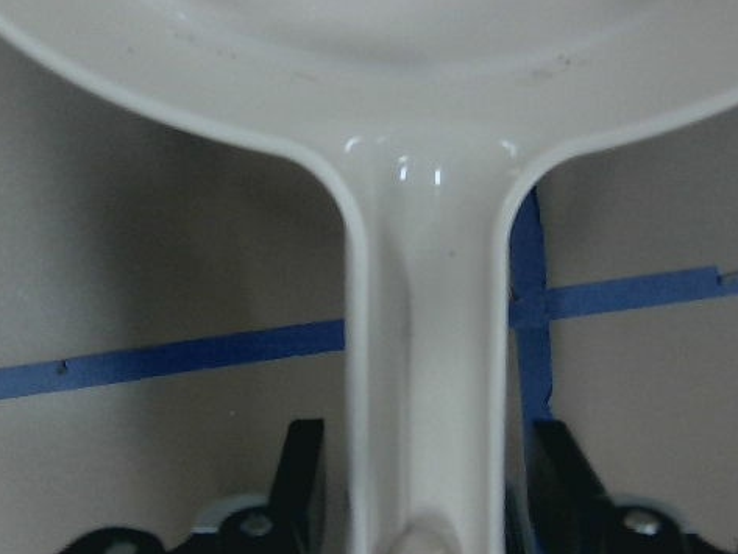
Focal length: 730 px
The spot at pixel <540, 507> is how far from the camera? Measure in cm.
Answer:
13.7 centimetres
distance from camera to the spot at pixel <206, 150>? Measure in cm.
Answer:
19.8 centimetres
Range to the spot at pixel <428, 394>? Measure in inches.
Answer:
5.9 inches
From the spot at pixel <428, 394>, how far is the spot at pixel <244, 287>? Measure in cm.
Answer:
8.0 centimetres
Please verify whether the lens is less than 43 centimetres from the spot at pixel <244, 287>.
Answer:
yes
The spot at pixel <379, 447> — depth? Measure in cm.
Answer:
14.8 centimetres
